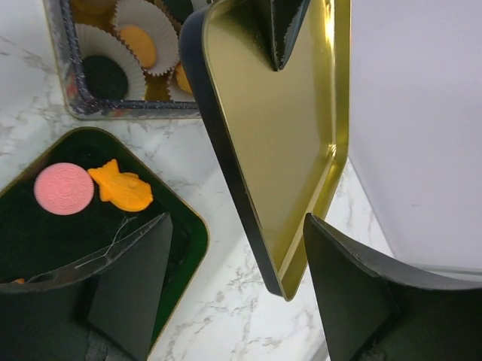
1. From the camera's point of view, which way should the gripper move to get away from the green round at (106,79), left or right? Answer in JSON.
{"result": "right"}
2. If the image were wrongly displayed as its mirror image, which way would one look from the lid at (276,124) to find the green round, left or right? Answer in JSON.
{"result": "right"}
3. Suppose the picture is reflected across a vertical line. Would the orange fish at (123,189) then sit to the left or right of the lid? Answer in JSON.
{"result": "right"}
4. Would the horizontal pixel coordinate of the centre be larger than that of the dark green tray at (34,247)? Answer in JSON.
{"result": "yes"}
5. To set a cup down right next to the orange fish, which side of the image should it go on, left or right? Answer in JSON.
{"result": "left"}
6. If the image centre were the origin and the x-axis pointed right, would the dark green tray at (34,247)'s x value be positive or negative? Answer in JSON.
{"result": "negative"}
